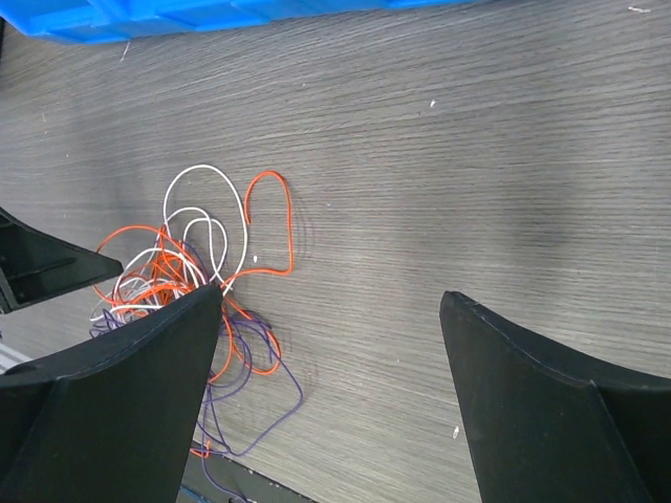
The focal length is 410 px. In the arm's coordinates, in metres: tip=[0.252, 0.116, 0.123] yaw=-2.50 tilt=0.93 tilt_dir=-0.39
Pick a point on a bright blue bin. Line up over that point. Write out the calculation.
Bright blue bin: at (66, 21)
Spot straight below the gripper: (439, 264)
Gap right in the image ≈ -0.288 m
Gap up in the image ≈ 0.178 m
Image right, in the arm's axes = (cos(yaw), sin(yaw)) = (cos(-2.50), sin(-2.50)) = (-0.801, -0.598)
Image up, in the arm's axes = (-sin(yaw), cos(yaw)) = (0.598, -0.801)
Move = gap right × image right + gap up × image up = -0.288 × (-0.801, -0.598) + 0.178 × (0.598, -0.801) = (0.337, 0.030) m
New position = tip + move = (0.252, 0.116) + (0.337, 0.030) = (0.589, 0.146) m
Distance to move = √(0.337² + 0.030²) = 0.338 m
Lined up already (within 0.02 m)? 0.338 ≥ 0.02, so no
